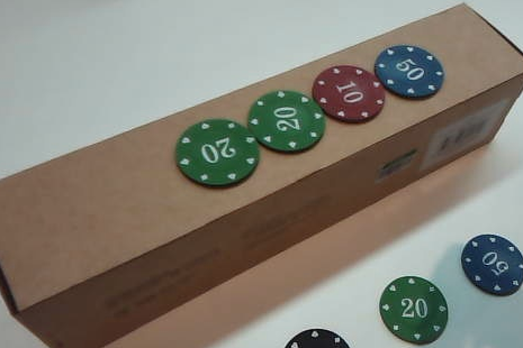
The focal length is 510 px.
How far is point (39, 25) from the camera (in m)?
0.352
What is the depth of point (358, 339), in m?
0.274
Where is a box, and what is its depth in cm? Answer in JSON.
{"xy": [101, 239], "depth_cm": 21.3}
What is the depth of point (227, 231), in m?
0.239
